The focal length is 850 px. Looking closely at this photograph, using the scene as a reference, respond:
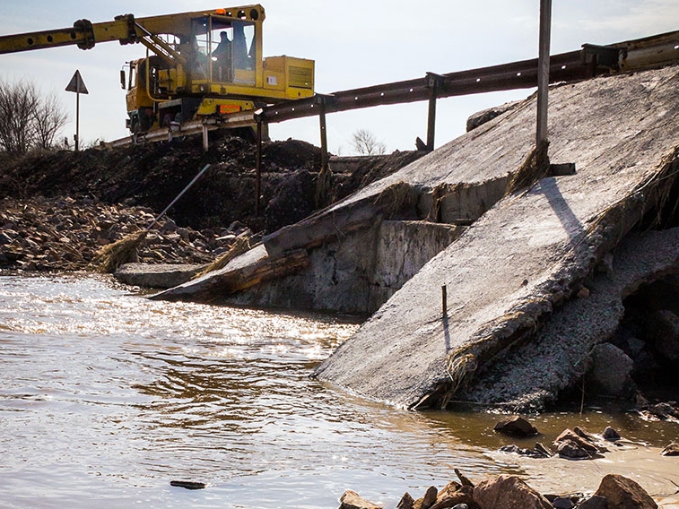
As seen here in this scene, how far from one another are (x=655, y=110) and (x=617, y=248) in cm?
190

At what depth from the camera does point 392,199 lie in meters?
9.34

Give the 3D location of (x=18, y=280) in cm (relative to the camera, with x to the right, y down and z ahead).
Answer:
(-478, 39, 1260)

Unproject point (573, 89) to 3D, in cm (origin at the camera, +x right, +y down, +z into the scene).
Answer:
(259, -183, 943)

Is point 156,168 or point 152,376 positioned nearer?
point 152,376

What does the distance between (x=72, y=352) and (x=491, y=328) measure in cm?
354

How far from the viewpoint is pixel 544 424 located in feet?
15.6

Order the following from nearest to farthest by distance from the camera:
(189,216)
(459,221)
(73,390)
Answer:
(73,390) < (459,221) < (189,216)

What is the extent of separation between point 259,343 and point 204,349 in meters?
0.57

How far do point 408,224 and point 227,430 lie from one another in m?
4.58

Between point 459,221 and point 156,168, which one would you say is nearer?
point 459,221

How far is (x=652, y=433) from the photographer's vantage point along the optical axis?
4.59 m

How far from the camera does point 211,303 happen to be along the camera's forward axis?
1033 centimetres

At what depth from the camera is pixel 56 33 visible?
68.5ft

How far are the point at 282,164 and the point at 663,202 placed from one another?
15187mm

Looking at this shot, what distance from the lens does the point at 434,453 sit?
4120mm

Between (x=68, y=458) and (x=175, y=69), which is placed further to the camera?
(x=175, y=69)

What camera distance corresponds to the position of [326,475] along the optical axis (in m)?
3.76

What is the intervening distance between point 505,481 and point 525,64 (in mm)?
9103

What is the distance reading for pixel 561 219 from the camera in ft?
20.4

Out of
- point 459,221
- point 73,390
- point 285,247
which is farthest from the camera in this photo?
point 285,247

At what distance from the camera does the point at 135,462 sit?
3.91 meters

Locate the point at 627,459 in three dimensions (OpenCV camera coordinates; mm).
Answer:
(1368, 974, 4015)
